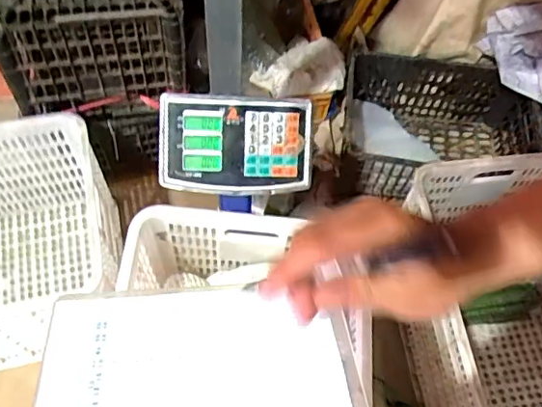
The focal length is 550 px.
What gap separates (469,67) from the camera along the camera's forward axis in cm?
138.2

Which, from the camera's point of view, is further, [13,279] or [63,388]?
[13,279]

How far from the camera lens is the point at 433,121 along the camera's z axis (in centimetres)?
152.5

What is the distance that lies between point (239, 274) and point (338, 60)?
1.925 ft

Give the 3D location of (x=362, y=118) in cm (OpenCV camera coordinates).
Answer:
(23.9, -22.4, 144.6)

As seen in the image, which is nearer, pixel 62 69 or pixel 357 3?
pixel 62 69

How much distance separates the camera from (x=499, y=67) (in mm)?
1327

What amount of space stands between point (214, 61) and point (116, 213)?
590 mm

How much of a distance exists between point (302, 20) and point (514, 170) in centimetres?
62.9

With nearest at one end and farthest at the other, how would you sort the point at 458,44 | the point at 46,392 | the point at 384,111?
the point at 46,392 < the point at 458,44 < the point at 384,111

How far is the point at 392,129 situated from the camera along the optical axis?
1.495 m

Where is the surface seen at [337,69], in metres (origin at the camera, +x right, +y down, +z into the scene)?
(0.150, -0.303, 1.254)

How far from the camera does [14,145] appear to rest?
115.5 centimetres

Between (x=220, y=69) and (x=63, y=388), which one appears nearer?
(x=63, y=388)

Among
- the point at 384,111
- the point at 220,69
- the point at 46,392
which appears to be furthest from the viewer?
the point at 384,111

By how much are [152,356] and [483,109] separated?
1351 millimetres

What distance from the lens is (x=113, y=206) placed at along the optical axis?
1.337 metres

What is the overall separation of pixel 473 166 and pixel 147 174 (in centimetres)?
78.0

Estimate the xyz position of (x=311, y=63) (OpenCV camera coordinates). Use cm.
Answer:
(9.4, -33.0, 130.0)

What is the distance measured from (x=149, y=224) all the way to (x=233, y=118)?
0.253 meters

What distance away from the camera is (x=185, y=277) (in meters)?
1.095

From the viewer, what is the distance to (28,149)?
1.171 meters

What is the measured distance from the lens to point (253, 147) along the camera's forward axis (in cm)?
83.8
